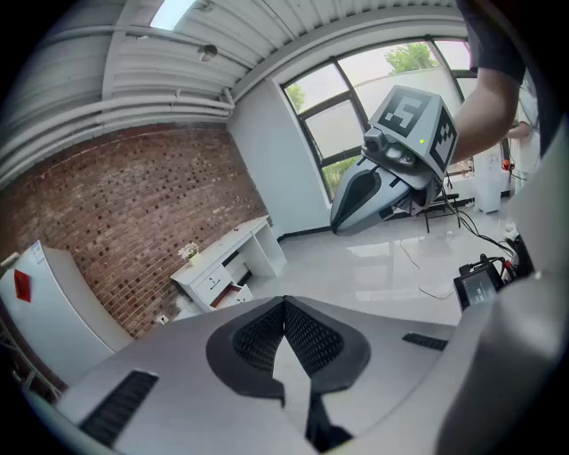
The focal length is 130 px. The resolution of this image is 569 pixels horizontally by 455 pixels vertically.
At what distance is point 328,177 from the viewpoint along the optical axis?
2.191 metres

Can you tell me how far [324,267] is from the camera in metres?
1.524

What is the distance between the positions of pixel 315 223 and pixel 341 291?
1418 mm

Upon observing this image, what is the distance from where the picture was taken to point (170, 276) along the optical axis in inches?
44.24

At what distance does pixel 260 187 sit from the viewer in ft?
8.099

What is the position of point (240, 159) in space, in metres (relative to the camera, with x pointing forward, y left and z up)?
(2.259, 0.810, 1.269)

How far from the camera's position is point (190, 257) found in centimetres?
110.0

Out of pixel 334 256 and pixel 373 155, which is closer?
pixel 373 155

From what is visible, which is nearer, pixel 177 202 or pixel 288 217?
pixel 177 202

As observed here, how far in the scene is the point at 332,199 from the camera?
2.318 m

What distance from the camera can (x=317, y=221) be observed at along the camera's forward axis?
92.41 inches

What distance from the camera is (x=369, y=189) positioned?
0.519 feet

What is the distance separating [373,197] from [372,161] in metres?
0.053

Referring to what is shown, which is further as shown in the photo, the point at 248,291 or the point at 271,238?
the point at 271,238

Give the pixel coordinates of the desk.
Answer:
(232, 256)

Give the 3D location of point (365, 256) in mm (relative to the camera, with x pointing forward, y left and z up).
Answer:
(1381, -925, -321)

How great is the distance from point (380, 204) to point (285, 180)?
7.285ft

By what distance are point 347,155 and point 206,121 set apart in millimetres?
2395
